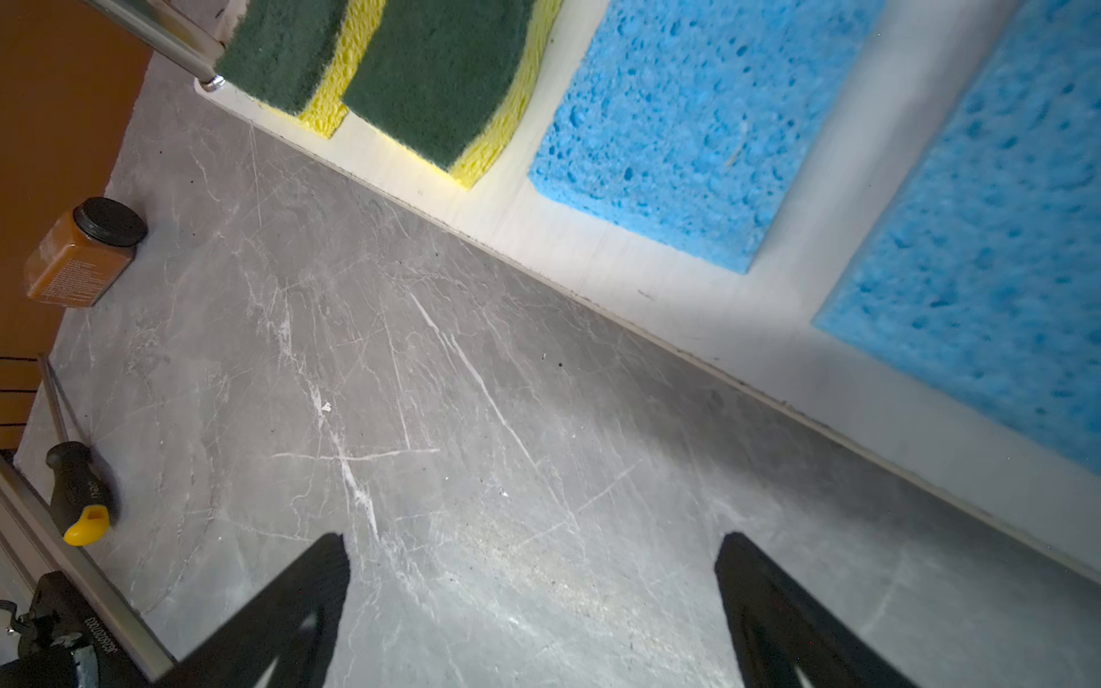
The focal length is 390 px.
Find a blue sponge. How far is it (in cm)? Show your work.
Position in the image: (694, 110)
Opposite edges: (593, 39), (809, 144)
Size in pixels = sqrt((809 - 593)**2 + (144 - 39)**2) = 240 px
True size ~ 7.3 cm
Depth = focal length * true size / size in pixels = 390 * 7.3 / 240 = 11.9 cm
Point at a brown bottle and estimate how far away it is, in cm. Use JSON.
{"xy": [82, 254], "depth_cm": 34.1}
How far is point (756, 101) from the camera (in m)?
0.106
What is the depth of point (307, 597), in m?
0.077
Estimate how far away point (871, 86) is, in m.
0.107
